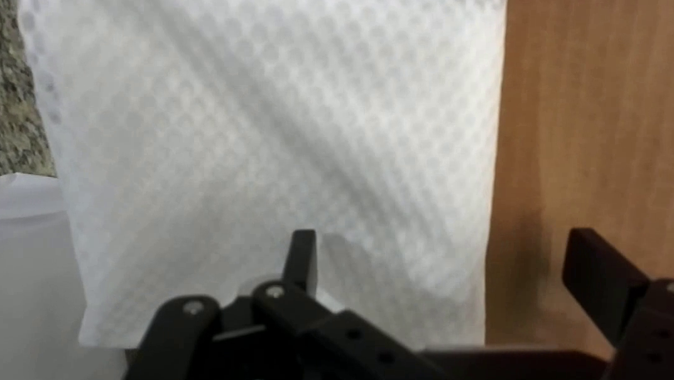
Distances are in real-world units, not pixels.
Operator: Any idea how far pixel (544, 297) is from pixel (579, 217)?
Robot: It comes to 37 mm.
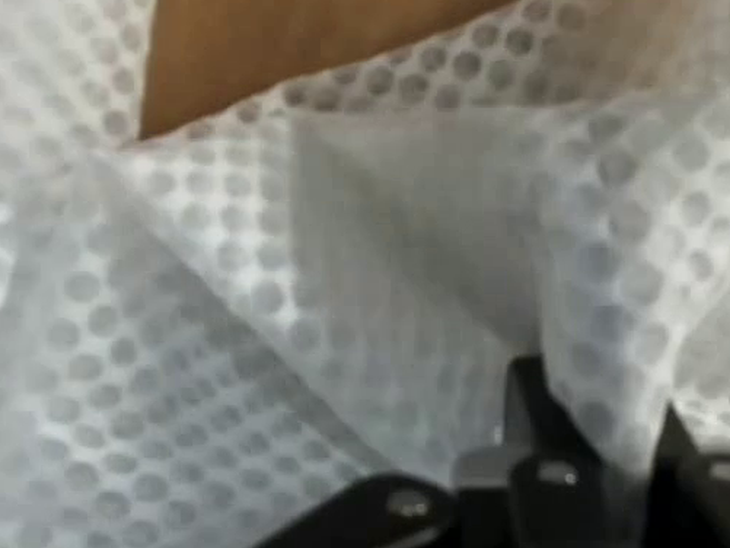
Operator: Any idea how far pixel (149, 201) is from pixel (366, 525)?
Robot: It comes to 73 mm.
